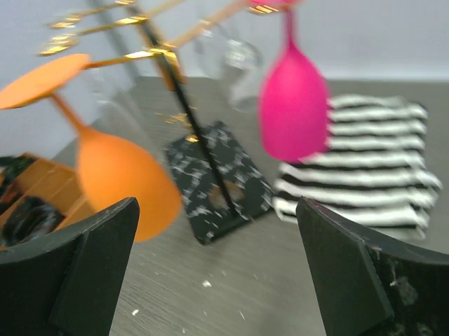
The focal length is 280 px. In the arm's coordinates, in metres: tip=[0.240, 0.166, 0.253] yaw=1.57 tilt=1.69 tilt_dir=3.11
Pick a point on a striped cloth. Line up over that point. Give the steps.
Striped cloth: at (372, 178)
Spot straight below the gripper: (277, 335)
Offset right in the image: about 0.168 m
Offset up in the image: about 0.188 m
Image right, in the arm's axes = (cos(yaw), sin(yaw)) = (cos(1.57), sin(1.57)) = (0.001, 1.000)
Image up, in the arm's axes = (-sin(yaw), cos(yaw)) = (-1.000, 0.001)
Move = offset right * image right + offset up * image up = 0.168 * (0.001, 1.000) + 0.188 * (-1.000, 0.001) = (-0.188, 0.168) m
Target = tip + move = (0.240, 0.166) + (-0.188, 0.168) = (0.052, 0.334) m
Distance to move = sqrt((-0.188)^2 + 0.168^2) = 0.252 m
Lined up to begin with (within 0.02 m)? 0.252 >= 0.02, so no
